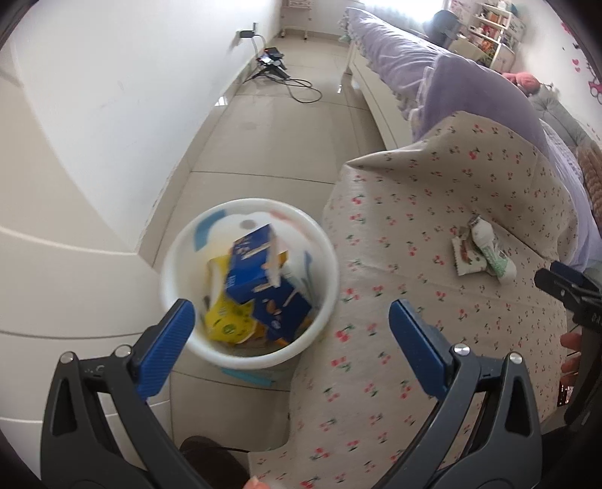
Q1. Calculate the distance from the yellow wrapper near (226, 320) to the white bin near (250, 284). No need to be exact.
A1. around 57 millimetres

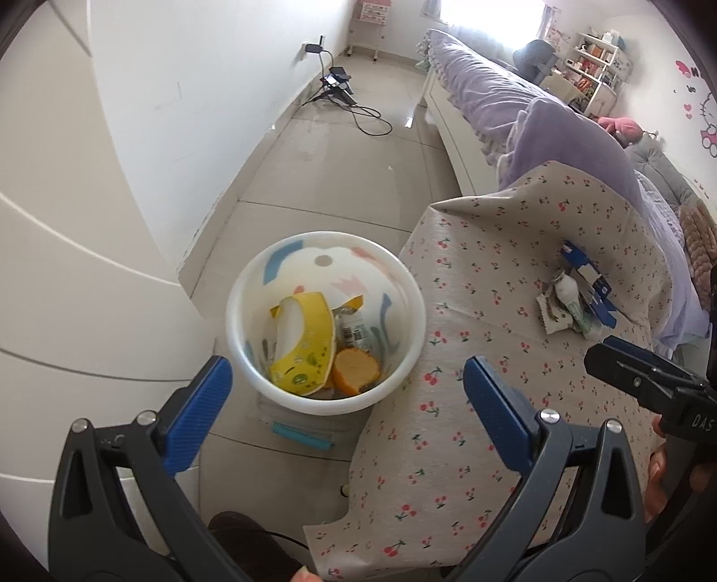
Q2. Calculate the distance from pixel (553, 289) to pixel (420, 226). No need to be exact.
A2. around 208 millimetres

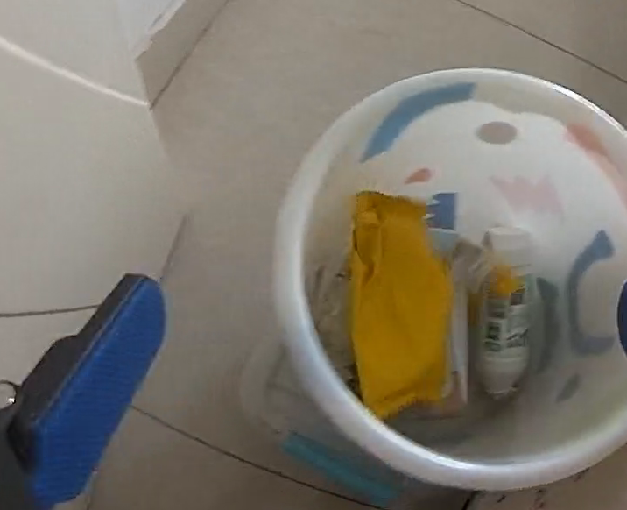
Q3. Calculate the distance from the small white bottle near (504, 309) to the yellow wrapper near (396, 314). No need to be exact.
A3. around 108 millimetres

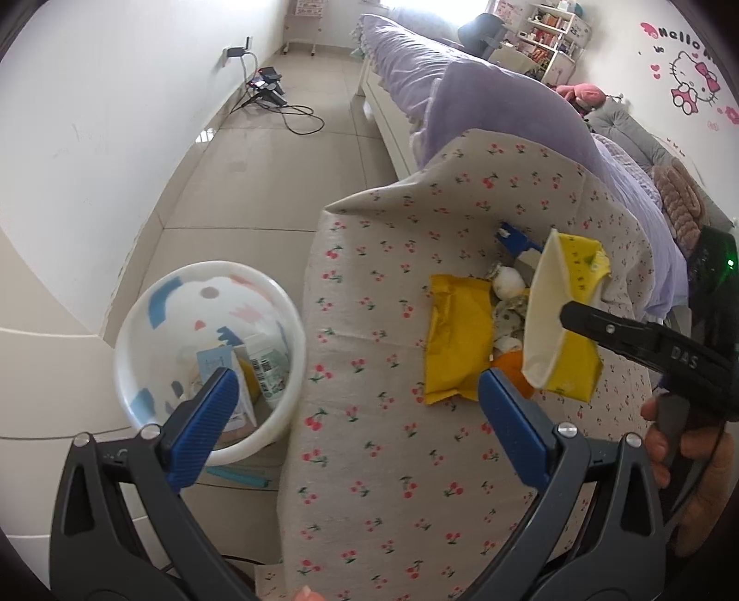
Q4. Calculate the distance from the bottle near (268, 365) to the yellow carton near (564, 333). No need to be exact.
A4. around 304 millimetres

